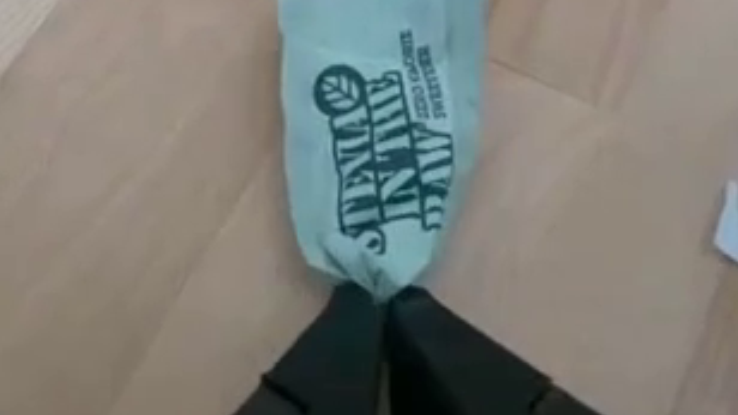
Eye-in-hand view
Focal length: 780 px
**How far is the surface at (525, 368) from me, looking through this camera?**
8.0 cm

**what depth is the light-green packet @ (384, 109) at**
11.9 cm

**camera to the surface at (264, 404) distance pls**
7.0 cm

**how far the surface at (46, 13) from the light-green packet @ (384, 109)**
6.2 cm

**What's the depth of the surface at (374, 289) in this frame?**
10.9 cm

